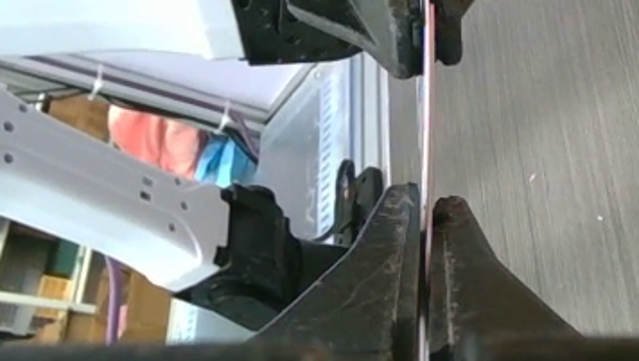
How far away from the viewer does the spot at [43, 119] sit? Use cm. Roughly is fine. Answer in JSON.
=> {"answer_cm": 48}
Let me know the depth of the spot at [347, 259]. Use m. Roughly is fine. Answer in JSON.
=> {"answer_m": 0.11}
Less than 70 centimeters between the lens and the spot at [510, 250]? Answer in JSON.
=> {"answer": true}
